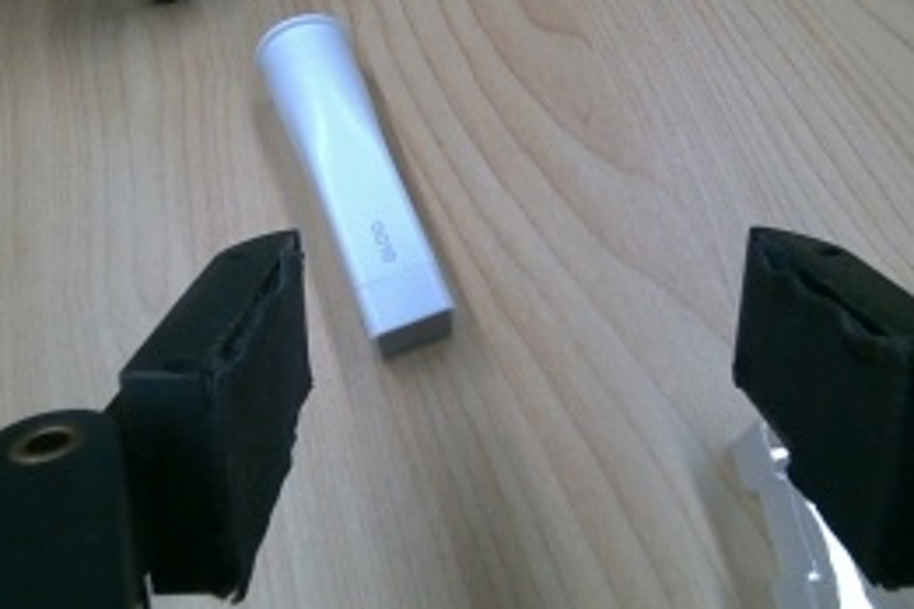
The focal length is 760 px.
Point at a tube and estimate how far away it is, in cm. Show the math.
Pixel: (355, 183)
Edge pixels: (318, 197), (396, 166)
Apparent span = sqrt((396 - 318)^2 + (197 - 166)^2) = 84 px
Actual span: about 2.0 cm
Depth = focal length * actual span / apparent span = 760 * 2.0 / 84 = 18.1 cm
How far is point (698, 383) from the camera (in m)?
0.17
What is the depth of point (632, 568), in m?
0.16
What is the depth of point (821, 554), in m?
0.16
